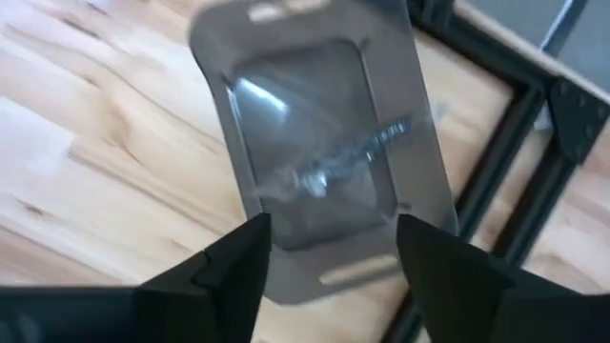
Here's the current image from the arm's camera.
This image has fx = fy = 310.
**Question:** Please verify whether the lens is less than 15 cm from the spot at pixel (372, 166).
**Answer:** No

